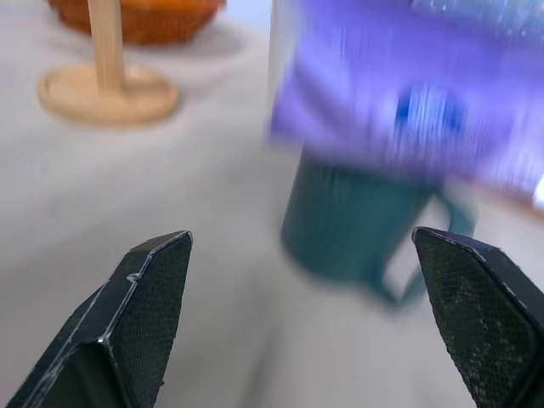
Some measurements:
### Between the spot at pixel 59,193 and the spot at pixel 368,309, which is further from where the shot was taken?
spot at pixel 59,193

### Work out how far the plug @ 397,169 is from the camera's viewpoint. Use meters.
Not in frame

